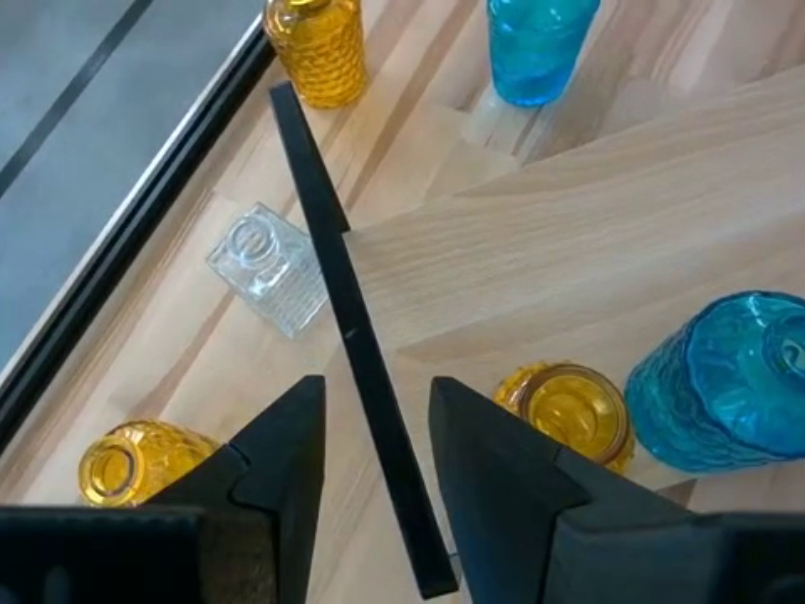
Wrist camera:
If the robot picked up the small amber vase located at (311, 26), it would carry it to the teal-blue vase located at (747, 393) by moving it to the right in the frame.
Considering only the image's vertical axis, the way the small amber vase located at (311, 26) lies from the teal-blue vase located at (747, 393) is up.
Relative to the teal-blue vase located at (747, 393), the small amber vase located at (311, 26) in camera depth is farther.
